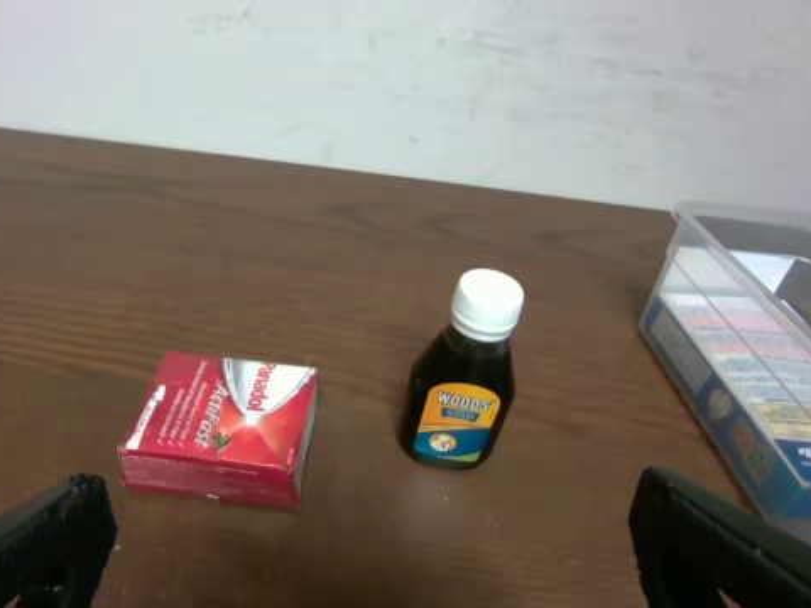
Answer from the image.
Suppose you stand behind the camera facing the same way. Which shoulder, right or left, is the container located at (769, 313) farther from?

left

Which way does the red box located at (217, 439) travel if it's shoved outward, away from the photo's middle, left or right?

left

